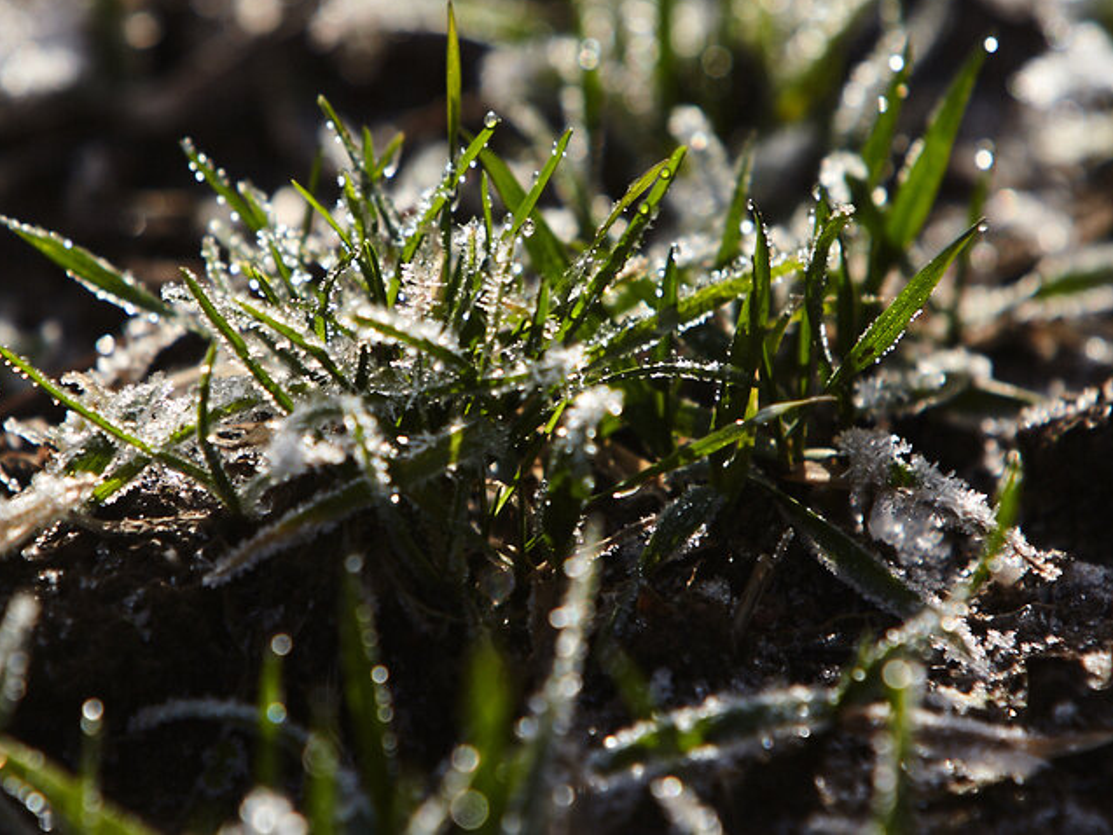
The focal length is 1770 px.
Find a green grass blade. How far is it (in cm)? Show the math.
Pixel: (717, 725)
Endpoints: (591, 757), (832, 699)
Apparent size = √((832 - 591)² + (757 - 699)²) = 248 px
True size ≈ 2.8 cm
Distance = focal length · true size / apparent size = 1770 · 2.8 / 248 = 20.0 cm
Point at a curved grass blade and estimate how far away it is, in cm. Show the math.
Pixel: (355, 498)
Endpoints: (205, 579), (488, 428)
Apparent size = √((488 - 205)² + (579 - 428)²) = 321 px
True size ≈ 4.0 cm
Distance = focal length · true size / apparent size = 1770 · 4.0 / 321 = 22.1 cm
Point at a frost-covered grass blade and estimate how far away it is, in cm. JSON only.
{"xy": [84, 266], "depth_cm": 25.2}
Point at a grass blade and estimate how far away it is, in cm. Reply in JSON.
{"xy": [95, 414], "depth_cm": 22.7}
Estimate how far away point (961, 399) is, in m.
0.28
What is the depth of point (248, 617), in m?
0.23
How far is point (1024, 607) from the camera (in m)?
0.24
